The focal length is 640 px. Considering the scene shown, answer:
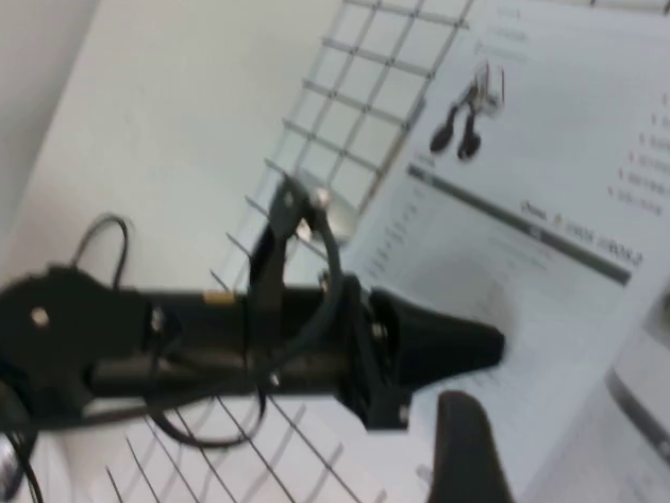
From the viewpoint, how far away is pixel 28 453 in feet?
2.65

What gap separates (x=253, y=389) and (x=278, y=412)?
21.7 cm

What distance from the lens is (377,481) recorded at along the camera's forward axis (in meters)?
0.42

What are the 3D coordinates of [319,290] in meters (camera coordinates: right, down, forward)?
(-0.008, 0.021, 0.349)

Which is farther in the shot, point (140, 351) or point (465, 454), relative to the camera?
point (140, 351)

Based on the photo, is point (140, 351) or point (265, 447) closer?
point (140, 351)

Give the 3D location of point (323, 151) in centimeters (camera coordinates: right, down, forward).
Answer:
(-0.9, -8.2, 53.1)

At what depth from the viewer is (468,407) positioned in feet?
0.35

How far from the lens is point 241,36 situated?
0.67 meters

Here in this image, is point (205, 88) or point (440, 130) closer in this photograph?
point (440, 130)

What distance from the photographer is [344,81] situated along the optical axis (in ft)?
1.73

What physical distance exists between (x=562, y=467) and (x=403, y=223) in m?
0.19

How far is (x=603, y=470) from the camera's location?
31.7 centimetres

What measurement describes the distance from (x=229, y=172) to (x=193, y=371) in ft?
1.14

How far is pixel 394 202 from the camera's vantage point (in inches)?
18.29

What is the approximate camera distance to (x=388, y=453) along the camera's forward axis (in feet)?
1.37

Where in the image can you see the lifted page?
[636,364]

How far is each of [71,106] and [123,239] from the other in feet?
1.07
